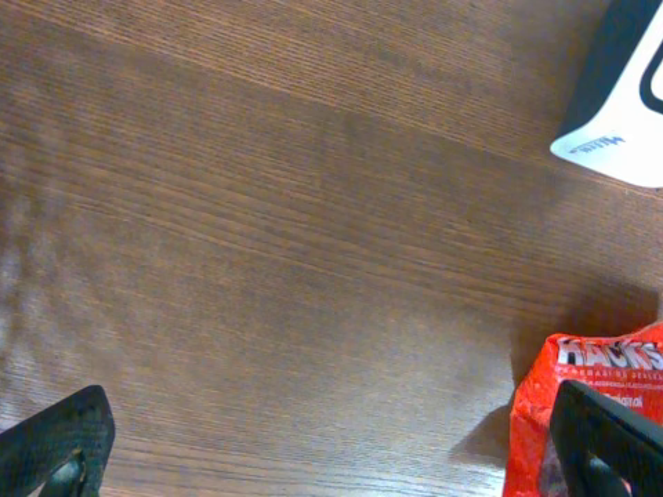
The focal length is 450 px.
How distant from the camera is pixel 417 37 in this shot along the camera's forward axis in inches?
11.46

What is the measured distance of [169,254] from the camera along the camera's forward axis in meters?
0.289

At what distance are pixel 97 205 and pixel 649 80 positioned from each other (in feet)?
1.072

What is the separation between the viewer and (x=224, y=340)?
0.976ft

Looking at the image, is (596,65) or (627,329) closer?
(596,65)

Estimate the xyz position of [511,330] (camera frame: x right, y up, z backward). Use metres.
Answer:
(0.128, -0.058, -0.317)

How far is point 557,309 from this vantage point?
31.8 cm

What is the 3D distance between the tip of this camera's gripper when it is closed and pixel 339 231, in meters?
0.208

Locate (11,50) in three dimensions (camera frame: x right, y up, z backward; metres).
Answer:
(-0.192, 0.119, -0.269)

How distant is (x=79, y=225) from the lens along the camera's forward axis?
282mm

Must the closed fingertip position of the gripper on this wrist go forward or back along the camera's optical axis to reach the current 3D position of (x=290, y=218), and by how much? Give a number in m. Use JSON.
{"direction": "forward", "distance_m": 0.199}

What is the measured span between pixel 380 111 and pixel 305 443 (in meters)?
0.231

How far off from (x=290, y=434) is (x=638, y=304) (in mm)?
269

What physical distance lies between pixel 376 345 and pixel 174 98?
0.208m

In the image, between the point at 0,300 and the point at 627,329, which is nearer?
the point at 0,300

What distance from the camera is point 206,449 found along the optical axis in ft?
0.994

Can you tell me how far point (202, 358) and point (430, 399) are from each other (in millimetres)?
160

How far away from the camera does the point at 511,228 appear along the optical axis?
0.309 m

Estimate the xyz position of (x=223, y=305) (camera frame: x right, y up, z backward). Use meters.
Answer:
(-0.071, -0.038, -0.295)

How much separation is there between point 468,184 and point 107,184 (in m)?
0.235

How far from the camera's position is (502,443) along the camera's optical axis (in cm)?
32.4

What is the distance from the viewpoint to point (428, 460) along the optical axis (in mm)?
320

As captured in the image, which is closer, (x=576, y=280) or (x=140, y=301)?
(x=140, y=301)

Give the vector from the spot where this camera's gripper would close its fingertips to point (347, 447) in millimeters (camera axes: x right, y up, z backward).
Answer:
(11, -106, -218)

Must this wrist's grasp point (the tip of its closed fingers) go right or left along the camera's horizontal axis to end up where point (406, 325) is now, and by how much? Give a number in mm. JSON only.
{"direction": "right", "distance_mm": 52}
